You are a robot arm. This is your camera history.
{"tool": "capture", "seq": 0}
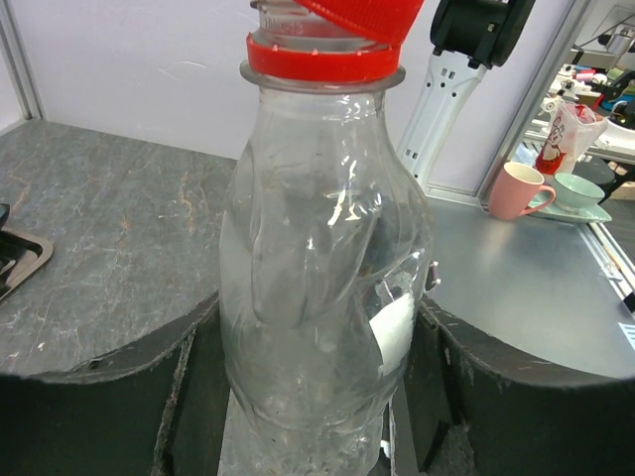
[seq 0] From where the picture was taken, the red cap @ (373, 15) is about 2.6 inches away.
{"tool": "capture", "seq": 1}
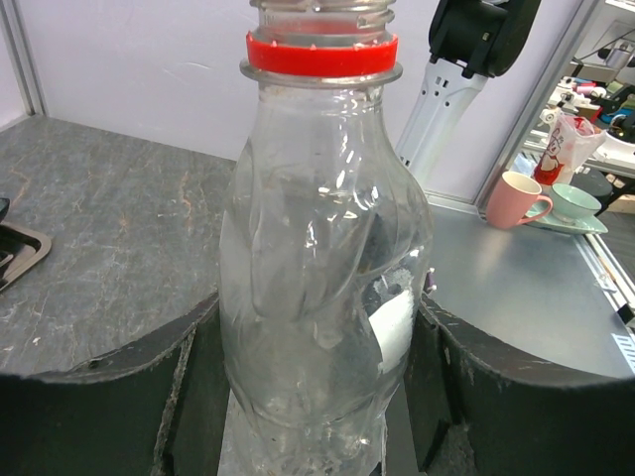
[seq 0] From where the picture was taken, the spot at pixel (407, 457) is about 16.7 inches away.
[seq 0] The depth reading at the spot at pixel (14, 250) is 21.5 inches.
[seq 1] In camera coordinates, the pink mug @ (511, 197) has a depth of 31.1 inches.
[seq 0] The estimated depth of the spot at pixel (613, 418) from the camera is 1.6 inches.
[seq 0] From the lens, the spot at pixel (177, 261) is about 23.1 inches away.
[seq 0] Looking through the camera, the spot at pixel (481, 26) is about 16.9 inches away.
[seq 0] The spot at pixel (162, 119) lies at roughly 33.0 inches from the camera.
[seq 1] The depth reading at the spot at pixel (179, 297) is 21.1 inches.
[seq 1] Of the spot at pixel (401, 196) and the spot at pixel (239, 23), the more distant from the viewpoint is the spot at pixel (239, 23).
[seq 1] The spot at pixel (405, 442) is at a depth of 17.4 inches.
